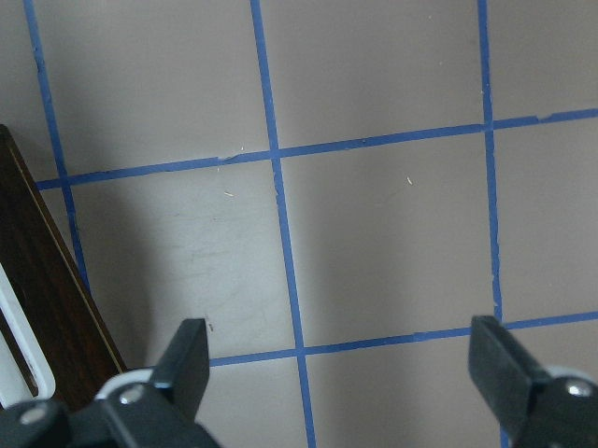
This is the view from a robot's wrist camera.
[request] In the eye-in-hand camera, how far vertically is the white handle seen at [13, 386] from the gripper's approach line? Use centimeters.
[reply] Roughly 12.1cm down.
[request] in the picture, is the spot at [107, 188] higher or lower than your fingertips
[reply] In the picture, the spot at [107, 188] appears higher than the fingertips.
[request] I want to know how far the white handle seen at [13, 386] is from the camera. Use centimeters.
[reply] About 33.3cm.
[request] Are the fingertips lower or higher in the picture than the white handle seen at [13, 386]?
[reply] The fingertips are higher in the picture.
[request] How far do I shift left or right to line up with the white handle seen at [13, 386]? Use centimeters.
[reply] Best guess: 23.9cm to the left.
